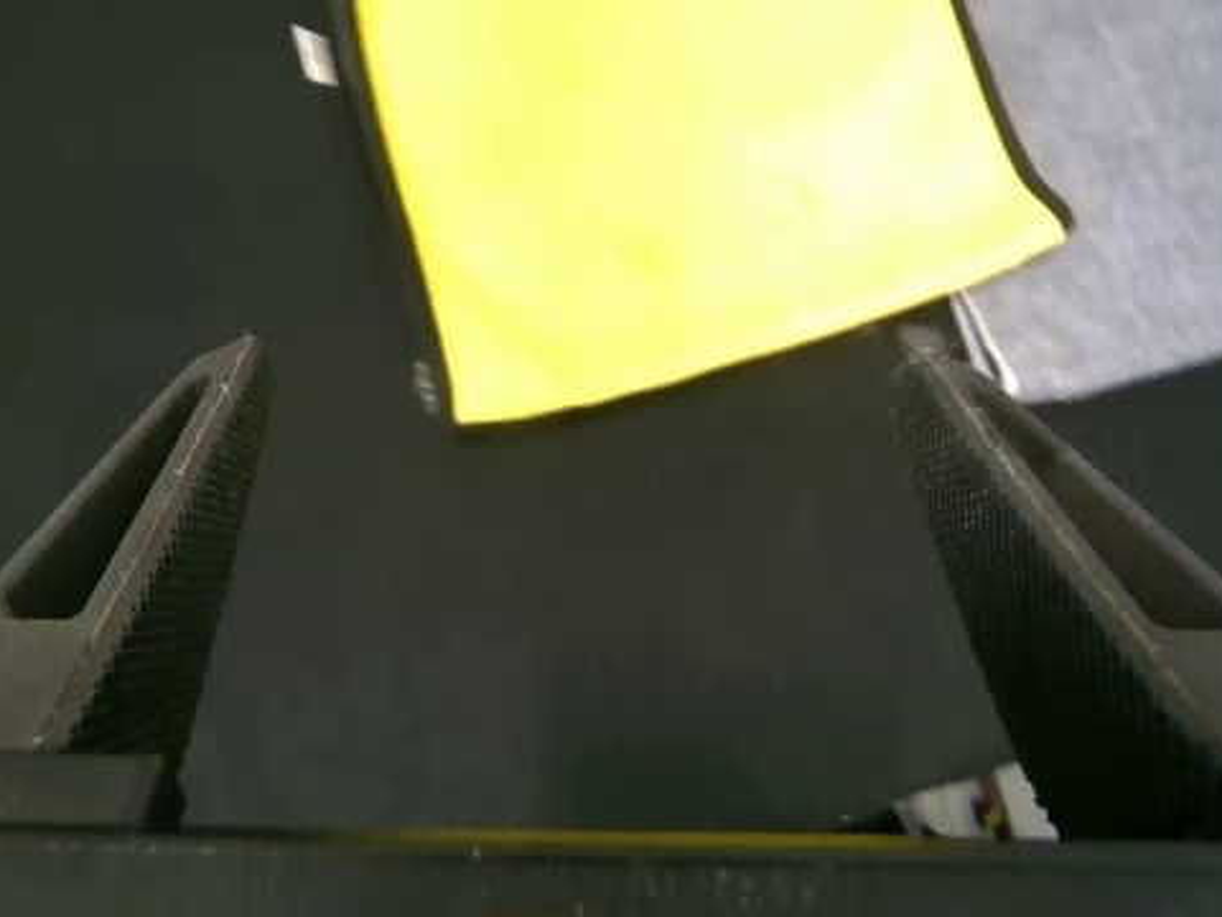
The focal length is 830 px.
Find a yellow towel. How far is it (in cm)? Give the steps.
Position in the image: (688, 179)
Edge pixels: (407, 220), (976, 73)
Span in pixels = √((976 − 407)² + (220 − 73)²) = 588 px
Actual span ≈ 28.6 cm
Depth = focal length × actual span / span in pixels = 830 × 28.6 / 588 = 40.4 cm
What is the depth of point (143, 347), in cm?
37.2
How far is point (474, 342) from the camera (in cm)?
35.9
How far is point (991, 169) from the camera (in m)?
0.39
